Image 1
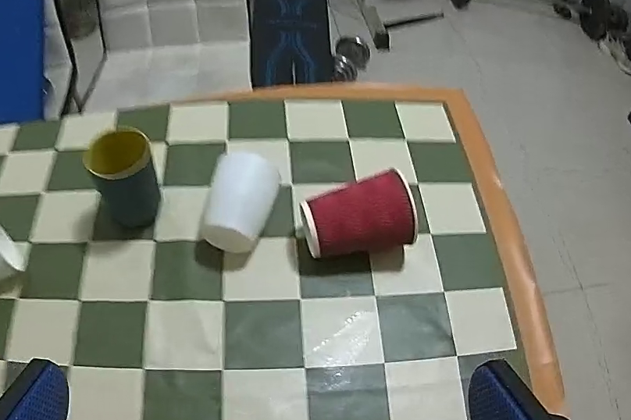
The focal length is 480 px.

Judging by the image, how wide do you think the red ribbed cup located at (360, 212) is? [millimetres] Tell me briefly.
Somewhere near 75 mm.
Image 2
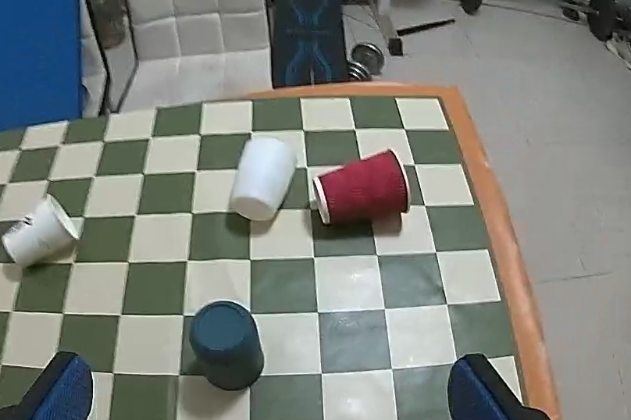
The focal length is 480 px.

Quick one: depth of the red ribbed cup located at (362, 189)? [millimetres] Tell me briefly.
The camera is 614 mm from the red ribbed cup located at (362, 189).
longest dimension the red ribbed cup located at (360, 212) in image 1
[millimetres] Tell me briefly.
117 mm or so.
